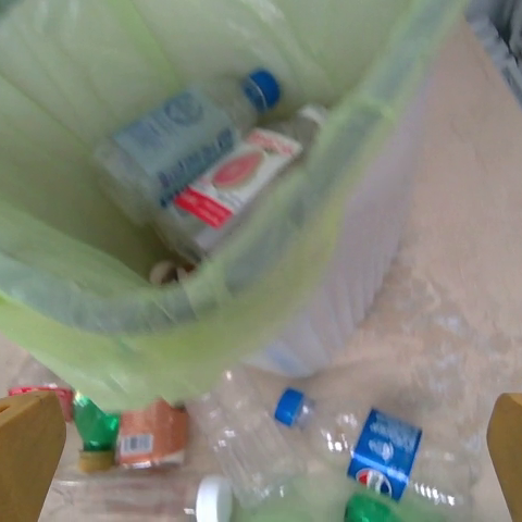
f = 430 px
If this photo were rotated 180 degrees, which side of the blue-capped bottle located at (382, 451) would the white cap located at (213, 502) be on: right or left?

right

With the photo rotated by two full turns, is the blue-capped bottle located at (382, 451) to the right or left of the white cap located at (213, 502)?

right

